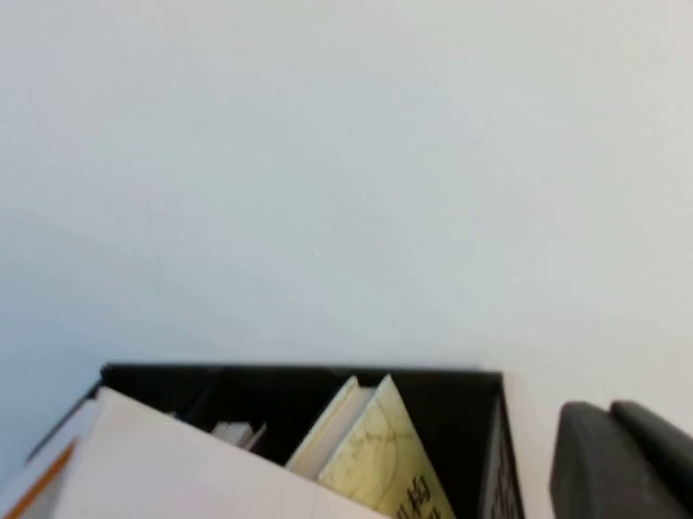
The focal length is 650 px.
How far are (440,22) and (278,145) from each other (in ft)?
0.304

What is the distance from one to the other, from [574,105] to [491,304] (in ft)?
0.333

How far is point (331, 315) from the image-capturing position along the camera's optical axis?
35.0cm

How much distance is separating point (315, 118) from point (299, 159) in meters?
0.022

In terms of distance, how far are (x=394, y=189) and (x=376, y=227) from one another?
0.023 m

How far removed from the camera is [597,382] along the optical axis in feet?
1.059

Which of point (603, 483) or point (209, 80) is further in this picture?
point (209, 80)

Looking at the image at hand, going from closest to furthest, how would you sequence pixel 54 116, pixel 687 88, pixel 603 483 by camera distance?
pixel 603 483 < pixel 687 88 < pixel 54 116

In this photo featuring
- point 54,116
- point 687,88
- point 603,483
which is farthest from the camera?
point 54,116

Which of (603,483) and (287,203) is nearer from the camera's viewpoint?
(603,483)

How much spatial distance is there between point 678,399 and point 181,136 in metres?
0.270

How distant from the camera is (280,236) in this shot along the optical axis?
1.090ft

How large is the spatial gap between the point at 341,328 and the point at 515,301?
9.3 centimetres

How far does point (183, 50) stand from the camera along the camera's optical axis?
0.300 m

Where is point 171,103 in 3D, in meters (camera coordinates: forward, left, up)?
(0.316, 0.083, 0.082)

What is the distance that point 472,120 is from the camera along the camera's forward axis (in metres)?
0.277

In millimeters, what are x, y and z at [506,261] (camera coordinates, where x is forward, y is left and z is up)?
(304, -75, 6)

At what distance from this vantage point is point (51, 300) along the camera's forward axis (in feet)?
1.338

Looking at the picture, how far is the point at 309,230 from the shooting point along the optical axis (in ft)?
1.072

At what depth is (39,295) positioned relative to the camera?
1.341 feet

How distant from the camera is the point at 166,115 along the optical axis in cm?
32.0

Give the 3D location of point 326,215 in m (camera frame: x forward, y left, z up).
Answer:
(0.321, 0.009, 0.028)
